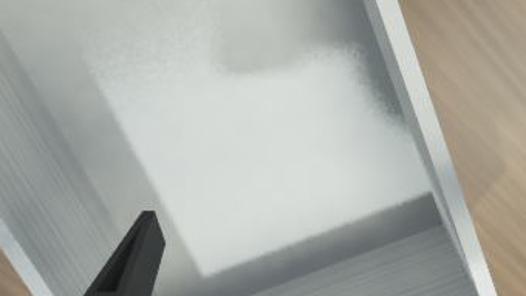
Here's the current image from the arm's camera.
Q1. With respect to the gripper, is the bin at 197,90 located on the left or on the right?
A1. The bin? left.

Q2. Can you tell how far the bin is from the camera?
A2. I'd say 7.7 inches.

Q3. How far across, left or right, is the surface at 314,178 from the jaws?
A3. Best guess: 0.5 inches left.

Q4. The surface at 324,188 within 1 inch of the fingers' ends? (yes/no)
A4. No.

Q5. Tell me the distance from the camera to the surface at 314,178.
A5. The surface at 314,178 sits about 8.3 inches away.

